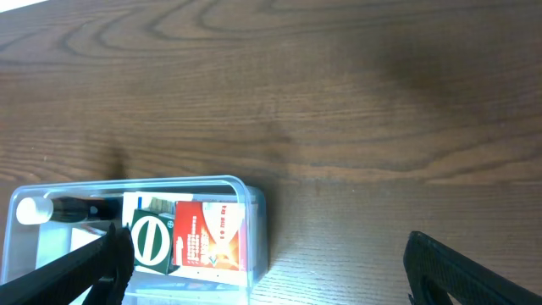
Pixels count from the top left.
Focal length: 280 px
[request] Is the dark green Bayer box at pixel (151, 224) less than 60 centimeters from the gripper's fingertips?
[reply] yes
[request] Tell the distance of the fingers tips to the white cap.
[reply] about 33.3 centimeters
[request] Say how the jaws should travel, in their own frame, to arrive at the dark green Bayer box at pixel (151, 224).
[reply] left: 13.9 centimeters, down: 14.0 centimeters, forward: 18.3 centimeters
